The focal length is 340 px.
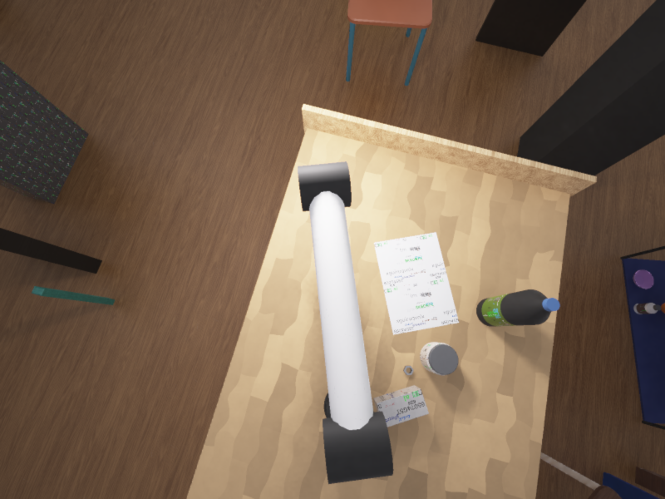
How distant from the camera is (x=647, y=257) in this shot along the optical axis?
6.508 feet

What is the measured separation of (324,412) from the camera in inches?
38.59

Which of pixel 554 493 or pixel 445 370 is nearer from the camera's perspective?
pixel 445 370

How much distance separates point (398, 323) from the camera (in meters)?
1.072

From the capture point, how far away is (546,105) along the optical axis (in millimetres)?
2209

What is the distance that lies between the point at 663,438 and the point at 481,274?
5.357 feet

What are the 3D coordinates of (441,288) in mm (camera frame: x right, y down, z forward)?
(349, 123, 1100)

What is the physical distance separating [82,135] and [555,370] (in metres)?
2.998

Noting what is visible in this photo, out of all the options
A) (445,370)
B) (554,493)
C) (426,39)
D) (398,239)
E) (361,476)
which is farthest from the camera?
(426,39)

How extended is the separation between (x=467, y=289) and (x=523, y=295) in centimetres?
25.0

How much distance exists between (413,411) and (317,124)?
94.8 centimetres

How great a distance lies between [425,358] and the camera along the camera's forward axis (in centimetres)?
98.9

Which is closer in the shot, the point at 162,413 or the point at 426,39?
the point at 162,413

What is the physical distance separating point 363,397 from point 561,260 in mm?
944

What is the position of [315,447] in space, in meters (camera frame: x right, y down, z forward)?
(-0.049, 0.568, 0.987)

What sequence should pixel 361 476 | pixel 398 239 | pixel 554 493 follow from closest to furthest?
pixel 361 476
pixel 398 239
pixel 554 493

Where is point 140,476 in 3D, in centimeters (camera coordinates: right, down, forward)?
(-93.5, 110.9, 168.1)

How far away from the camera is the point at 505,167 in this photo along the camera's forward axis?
1.136 metres

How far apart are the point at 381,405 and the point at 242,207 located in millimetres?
1426

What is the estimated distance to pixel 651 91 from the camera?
1.272 metres

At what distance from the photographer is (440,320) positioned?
1.076 metres

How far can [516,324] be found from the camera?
911 mm
